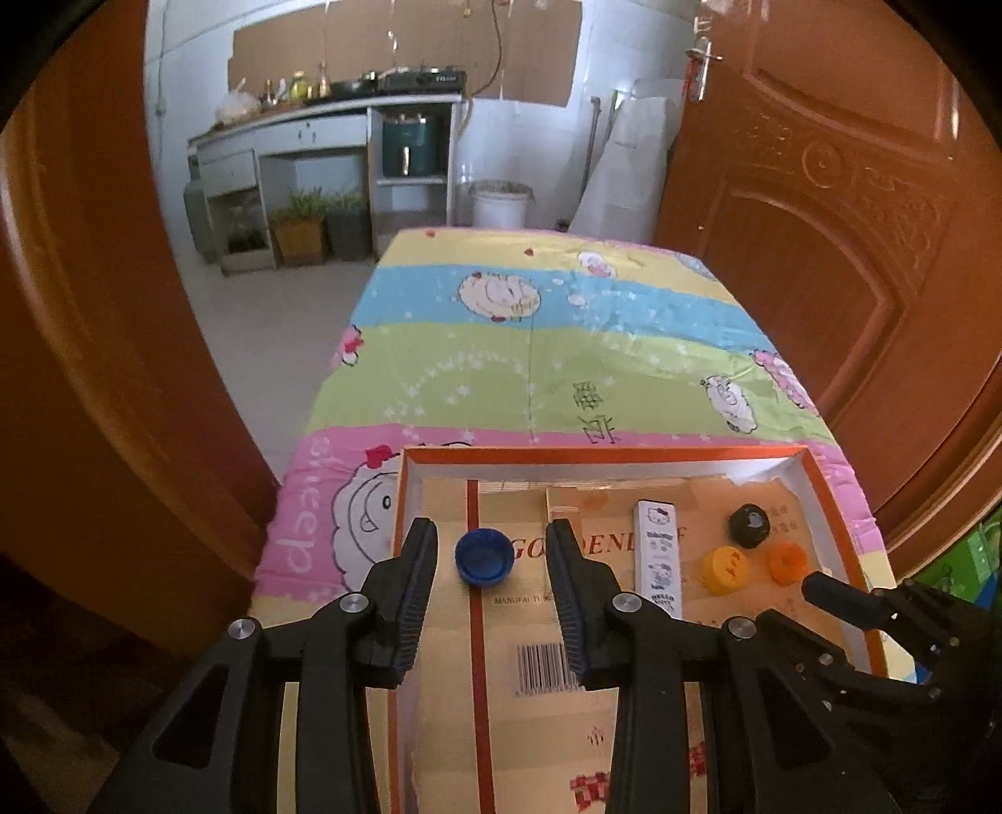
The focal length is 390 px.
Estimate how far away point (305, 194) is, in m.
1.405
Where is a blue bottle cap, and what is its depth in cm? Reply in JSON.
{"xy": [485, 555], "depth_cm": 19.0}
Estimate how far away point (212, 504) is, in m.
0.158
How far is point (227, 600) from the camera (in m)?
0.165
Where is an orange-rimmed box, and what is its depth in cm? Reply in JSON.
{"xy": [454, 722], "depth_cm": 13.8}
